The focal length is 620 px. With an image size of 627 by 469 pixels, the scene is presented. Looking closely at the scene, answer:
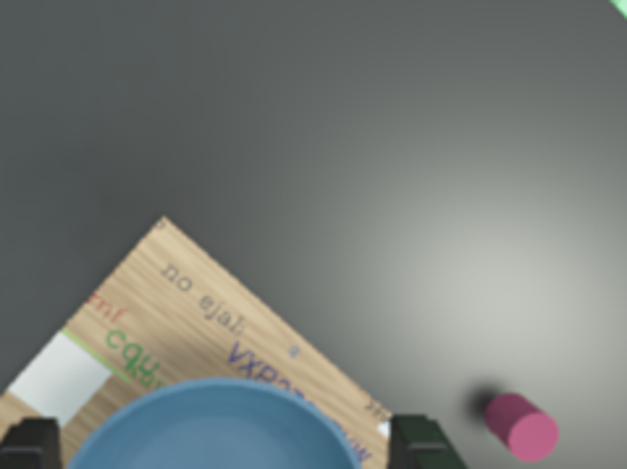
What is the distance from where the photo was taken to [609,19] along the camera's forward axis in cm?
28.7

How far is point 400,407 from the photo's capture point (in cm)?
29.9

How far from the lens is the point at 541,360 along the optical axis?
31.2cm

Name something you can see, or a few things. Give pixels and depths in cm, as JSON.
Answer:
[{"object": "cylinder", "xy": [520, 425], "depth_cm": 29.1}]

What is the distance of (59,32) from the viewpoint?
231 millimetres

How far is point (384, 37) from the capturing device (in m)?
0.26

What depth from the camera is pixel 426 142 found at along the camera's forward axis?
0.909 feet
